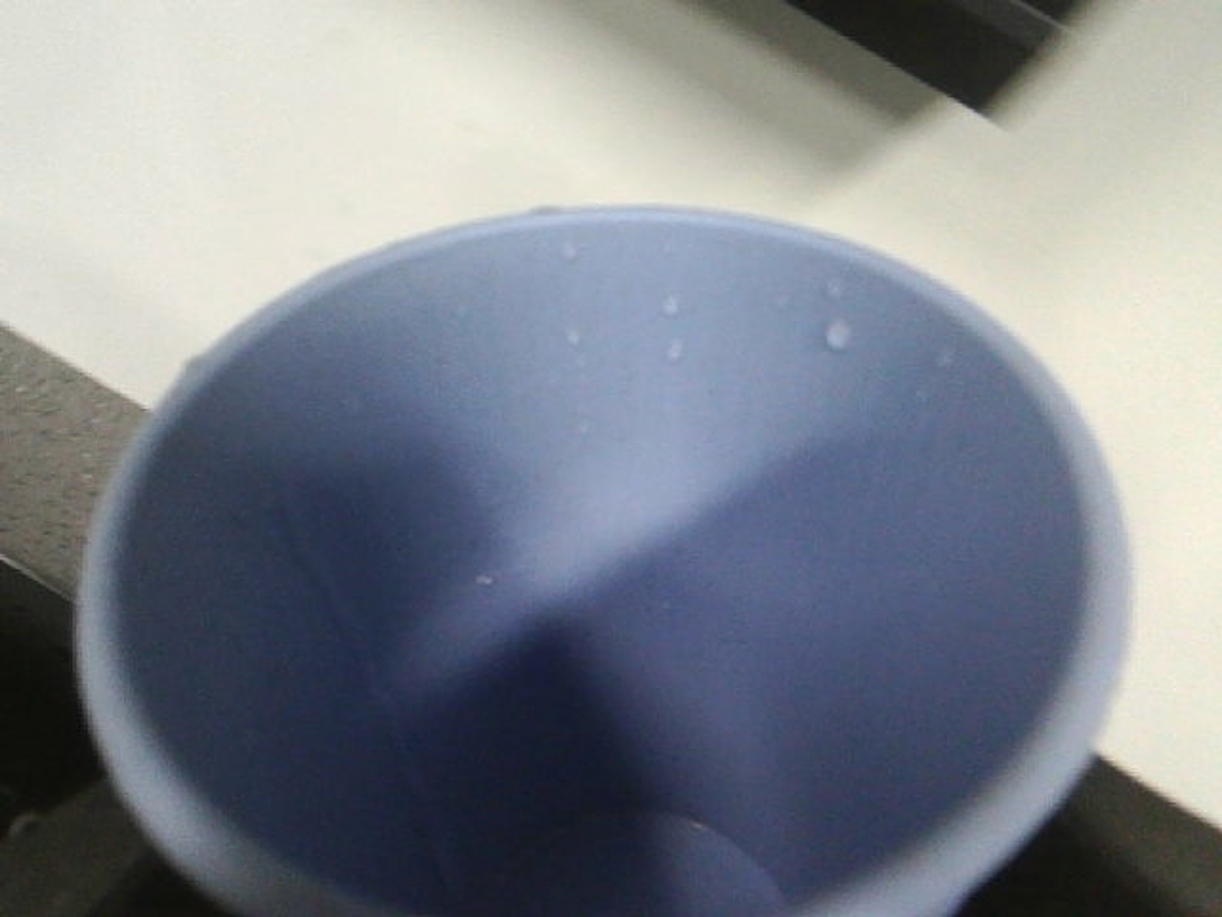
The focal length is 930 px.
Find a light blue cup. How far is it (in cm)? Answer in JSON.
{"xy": [613, 574], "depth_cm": 13.4}
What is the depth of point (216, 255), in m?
0.388
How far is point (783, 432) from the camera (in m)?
0.114
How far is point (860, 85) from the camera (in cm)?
28.8
